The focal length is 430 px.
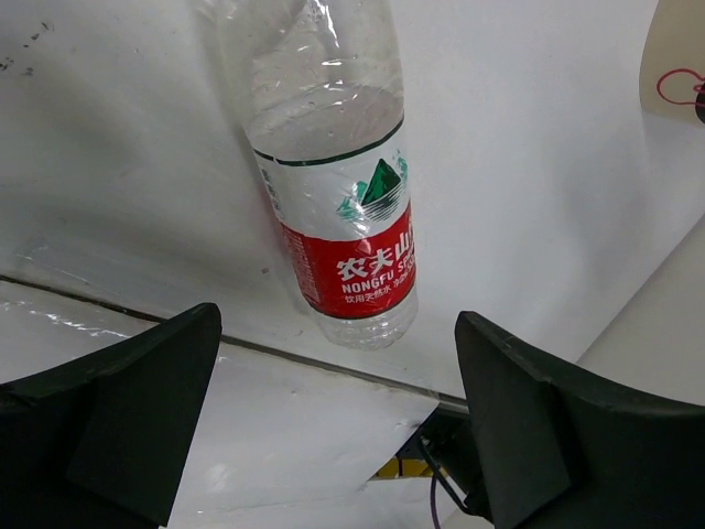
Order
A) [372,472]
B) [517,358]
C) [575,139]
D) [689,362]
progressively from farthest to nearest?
1. [689,362]
2. [372,472]
3. [575,139]
4. [517,358]

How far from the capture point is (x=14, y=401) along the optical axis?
0.215 ft

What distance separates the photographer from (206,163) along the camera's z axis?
0.19 meters

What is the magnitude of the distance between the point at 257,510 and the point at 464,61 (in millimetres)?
379

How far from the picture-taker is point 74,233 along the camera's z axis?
0.555 ft

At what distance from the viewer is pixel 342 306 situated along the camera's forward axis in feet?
0.68

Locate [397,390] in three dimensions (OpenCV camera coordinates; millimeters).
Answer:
(41, 111, 394)

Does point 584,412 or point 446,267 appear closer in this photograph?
point 584,412

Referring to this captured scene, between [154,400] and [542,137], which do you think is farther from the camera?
[542,137]

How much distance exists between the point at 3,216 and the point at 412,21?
7.51 inches

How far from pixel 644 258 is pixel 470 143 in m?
0.52

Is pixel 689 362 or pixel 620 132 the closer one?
pixel 620 132

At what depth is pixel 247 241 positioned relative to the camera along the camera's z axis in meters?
0.22

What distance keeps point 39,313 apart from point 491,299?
13.97 inches

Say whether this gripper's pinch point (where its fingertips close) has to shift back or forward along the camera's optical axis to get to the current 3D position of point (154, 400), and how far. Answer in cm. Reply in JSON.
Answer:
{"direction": "back", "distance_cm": 4.6}

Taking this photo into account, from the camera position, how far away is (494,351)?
4.25 inches

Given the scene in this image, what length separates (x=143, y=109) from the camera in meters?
0.16

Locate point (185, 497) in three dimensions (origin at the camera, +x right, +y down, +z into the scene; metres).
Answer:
(-0.117, 0.160, 0.300)

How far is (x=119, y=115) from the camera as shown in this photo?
0.515 ft

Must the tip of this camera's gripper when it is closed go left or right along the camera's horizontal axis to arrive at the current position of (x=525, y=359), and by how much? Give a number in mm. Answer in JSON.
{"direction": "right", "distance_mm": 45}

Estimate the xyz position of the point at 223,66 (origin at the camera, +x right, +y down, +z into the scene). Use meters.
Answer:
(-0.051, -0.079, 0.169)

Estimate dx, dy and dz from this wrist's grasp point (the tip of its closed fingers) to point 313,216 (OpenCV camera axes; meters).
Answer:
(-0.009, -0.037, 0.020)

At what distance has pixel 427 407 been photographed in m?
0.45

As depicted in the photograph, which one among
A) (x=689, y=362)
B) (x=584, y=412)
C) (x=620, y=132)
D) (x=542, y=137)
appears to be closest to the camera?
(x=584, y=412)

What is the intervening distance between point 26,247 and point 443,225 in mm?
239

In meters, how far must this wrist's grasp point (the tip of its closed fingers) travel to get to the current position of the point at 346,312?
0.06

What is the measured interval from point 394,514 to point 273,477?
0.33 metres
